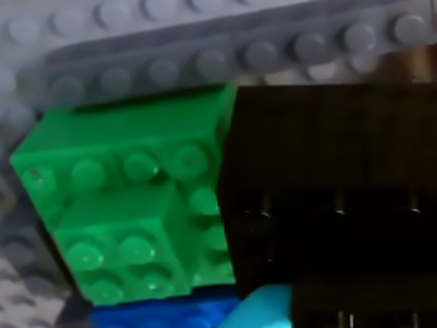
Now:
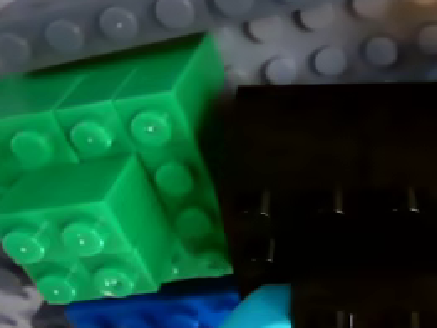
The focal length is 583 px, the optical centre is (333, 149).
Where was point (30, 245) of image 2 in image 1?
[91, 254]
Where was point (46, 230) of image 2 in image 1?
[102, 242]
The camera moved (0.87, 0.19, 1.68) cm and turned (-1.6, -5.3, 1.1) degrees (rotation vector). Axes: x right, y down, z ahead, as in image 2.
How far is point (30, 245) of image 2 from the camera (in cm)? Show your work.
Same point in image 1: (91, 254)
Lens distortion: small
Corrected for the turn = (91, 254) rotated by (1.6, 5.3, -1.1) degrees = (155, 238)
Shift in x = 155 − 30 = 125 px
Pixels from centre = 155 − 333 = -178 px
Depth = (focal length × move right − pixels from centre × move ahead) / shift = (583 × 0.87 − (-178) × 1.68) / 125 = (507.21 − (-299.04)) / 125 = 806.25 / 125 = 6.5 cm
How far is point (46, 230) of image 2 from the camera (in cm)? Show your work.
Same point in image 1: (102, 242)
Lens distortion: small
Corrected for the turn = (102, 242) rotated by (1.6, 5.3, -1.1) degrees = (165, 226)
Shift in x = 165 − 46 = 119 px
Pixels from centre = 165 − 333 = -168 px
Depth = (focal length × move right − pixels from centre × move ahead) / shift = (583 × 0.87 − (-168) × 1.68) / 119 = (507.21 − (-282.24)) / 119 = 789.45 / 119 = 6.6 cm
